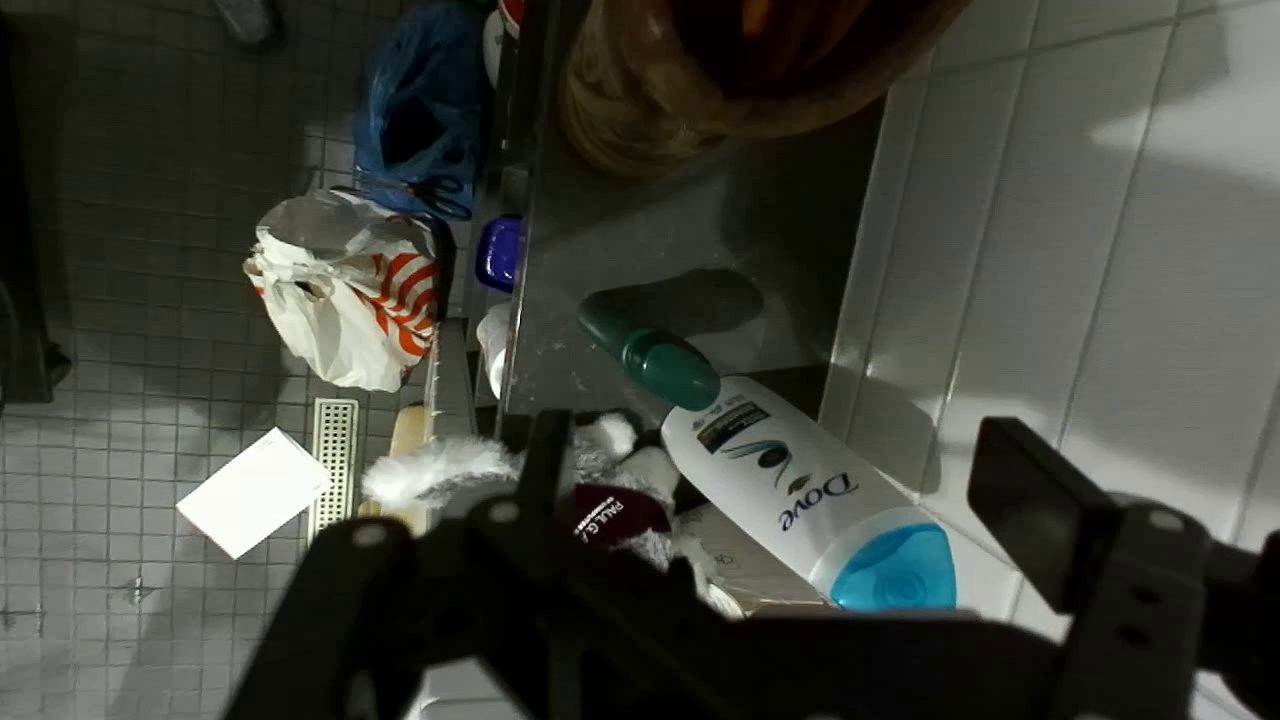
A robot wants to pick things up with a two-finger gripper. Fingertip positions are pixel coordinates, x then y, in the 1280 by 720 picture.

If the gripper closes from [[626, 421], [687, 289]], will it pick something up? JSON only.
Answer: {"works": true}

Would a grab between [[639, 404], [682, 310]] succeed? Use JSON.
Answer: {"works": true}

